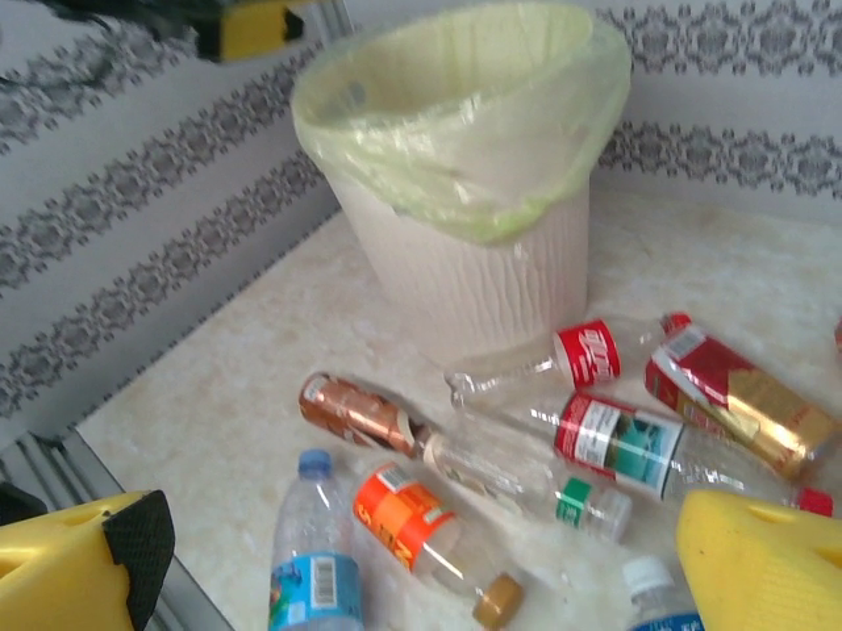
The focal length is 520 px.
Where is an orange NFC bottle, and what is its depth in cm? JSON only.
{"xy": [428, 538], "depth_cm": 39.7}
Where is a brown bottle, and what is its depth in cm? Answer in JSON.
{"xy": [334, 404], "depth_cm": 51.6}
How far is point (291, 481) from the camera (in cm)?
53.4
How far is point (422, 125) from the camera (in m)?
0.351
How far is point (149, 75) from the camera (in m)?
0.684
